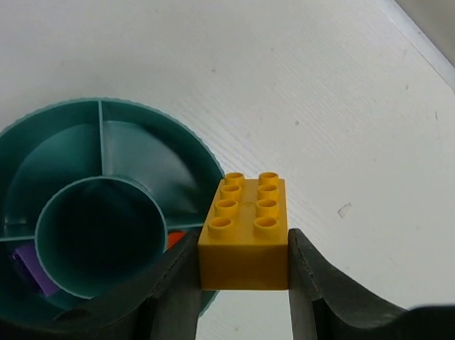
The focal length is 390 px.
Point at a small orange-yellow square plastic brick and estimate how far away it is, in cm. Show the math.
Position in the image: (243, 241)
Edge pixels: (202, 231), (287, 231)
Span in the image = 287 − 202 = 85 px
Real span ≈ 3.1 cm
Depth = focal length × real span ÷ span in the image = 390 × 3.1 ÷ 85 = 14.2 cm
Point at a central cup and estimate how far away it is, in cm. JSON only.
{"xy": [101, 229], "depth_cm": 27.5}
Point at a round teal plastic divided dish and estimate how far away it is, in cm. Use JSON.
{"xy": [117, 165], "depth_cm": 28.6}
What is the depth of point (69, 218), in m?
0.26
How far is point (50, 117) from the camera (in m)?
0.22
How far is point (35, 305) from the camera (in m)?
0.24
